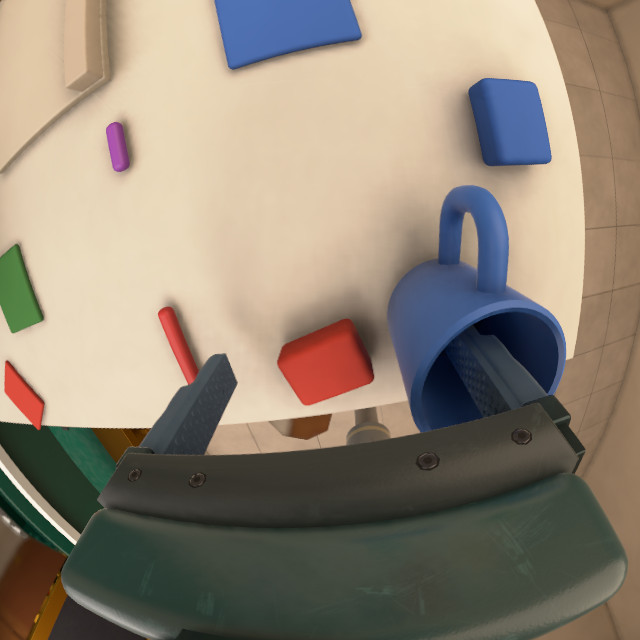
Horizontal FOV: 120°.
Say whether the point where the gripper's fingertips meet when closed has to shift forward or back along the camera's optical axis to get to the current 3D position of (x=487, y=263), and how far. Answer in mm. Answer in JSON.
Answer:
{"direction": "back", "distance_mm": 63}

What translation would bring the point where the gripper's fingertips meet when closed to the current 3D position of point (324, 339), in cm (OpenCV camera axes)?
(-0.5, -0.6, 0.4)

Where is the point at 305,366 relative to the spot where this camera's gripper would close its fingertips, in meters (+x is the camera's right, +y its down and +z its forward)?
(-0.014, 0.008, 0.007)

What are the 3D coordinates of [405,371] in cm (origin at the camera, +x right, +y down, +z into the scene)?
(3.2, 1.9, 10.9)

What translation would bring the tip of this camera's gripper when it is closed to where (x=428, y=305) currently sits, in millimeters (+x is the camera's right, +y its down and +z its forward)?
(34, -21, -42)

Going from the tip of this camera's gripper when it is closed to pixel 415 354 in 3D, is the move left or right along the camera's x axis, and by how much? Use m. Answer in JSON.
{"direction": "right", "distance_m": 0.026}

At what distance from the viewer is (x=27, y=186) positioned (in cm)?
14.0

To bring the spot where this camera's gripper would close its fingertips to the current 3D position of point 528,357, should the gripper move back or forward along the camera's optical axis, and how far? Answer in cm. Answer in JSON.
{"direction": "back", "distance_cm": 3.8}

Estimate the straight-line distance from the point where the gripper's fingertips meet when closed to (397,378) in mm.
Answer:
57

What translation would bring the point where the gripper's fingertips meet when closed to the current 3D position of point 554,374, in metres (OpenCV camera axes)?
(0.086, 0.006, -0.057)

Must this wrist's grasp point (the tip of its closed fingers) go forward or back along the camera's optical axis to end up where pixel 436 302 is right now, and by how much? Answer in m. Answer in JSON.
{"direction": "back", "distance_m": 0.045}

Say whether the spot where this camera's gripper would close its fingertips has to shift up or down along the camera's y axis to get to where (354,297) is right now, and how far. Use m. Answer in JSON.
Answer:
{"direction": "up", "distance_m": 0.028}

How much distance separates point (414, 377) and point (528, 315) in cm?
5.7

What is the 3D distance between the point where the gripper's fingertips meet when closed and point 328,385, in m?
0.022

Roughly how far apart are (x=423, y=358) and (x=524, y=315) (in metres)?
0.057

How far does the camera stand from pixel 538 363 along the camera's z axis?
4.19 inches

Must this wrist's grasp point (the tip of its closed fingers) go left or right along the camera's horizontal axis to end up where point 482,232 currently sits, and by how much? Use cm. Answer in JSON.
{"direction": "right", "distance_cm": 4.6}

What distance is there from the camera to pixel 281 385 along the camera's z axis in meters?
0.191

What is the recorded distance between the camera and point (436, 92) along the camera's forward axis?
118 mm

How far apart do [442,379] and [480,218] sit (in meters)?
0.090
